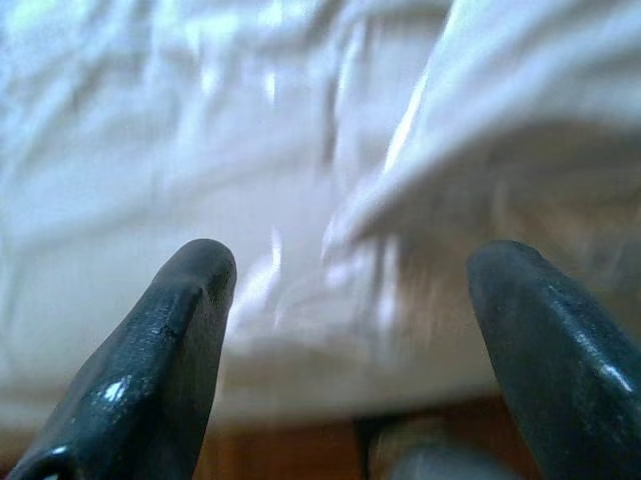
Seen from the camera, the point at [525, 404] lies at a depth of 7.8 cm.
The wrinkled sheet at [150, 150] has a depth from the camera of 28.1 cm.
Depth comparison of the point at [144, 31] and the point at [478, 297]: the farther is the point at [144, 31].
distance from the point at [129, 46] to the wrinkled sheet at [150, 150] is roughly 8.5 cm
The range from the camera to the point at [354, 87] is 27.3 cm.
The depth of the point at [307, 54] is 28.0 cm.
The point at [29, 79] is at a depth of 30.1 cm.
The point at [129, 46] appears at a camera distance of 29.6 cm.
